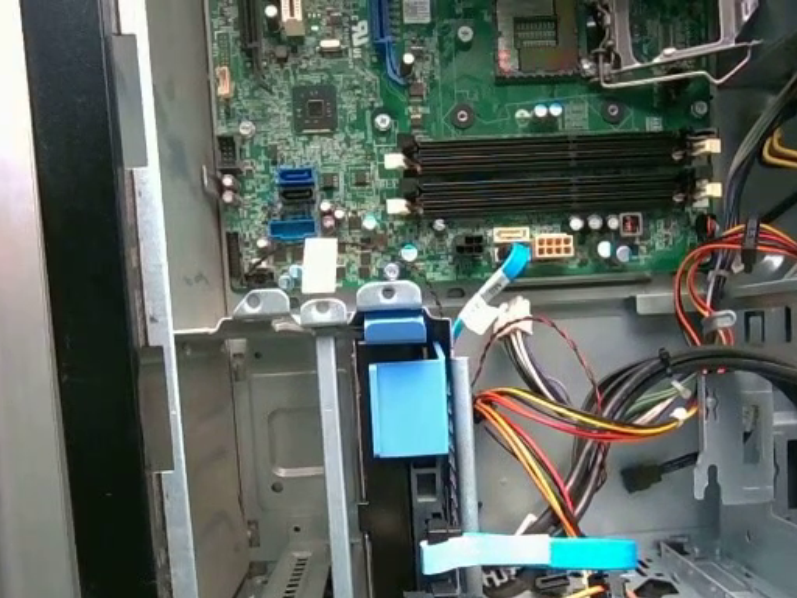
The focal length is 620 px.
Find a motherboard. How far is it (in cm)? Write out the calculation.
Pixel: (402, 139)
Edges: (217, 146), (712, 146)
Apparent size = 712 - 217 = 495 px
Real size: about 23.3 cm
Distance = focal length * real size / apparent size = 620 * 23.3 / 495 = 29.2 cm
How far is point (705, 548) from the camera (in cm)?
33.1
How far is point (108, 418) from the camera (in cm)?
14.9
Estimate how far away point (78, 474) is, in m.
0.15
